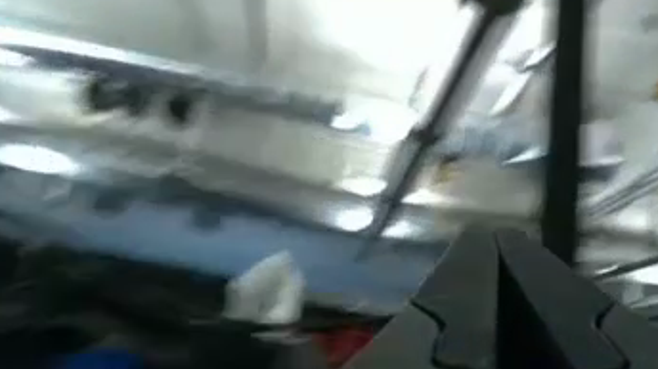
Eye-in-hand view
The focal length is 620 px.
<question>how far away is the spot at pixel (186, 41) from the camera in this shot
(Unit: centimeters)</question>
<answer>About 378 centimeters.</answer>
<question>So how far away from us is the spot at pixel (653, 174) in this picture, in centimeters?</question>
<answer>Somewhere near 322 centimeters.</answer>
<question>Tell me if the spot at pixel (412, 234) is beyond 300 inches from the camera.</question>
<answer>No</answer>
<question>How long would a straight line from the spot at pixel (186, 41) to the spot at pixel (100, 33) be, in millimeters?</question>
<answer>It's about 559 millimeters.</answer>
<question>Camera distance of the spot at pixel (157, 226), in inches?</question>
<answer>Around 197 inches.</answer>
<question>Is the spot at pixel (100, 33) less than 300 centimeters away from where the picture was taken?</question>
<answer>No</answer>
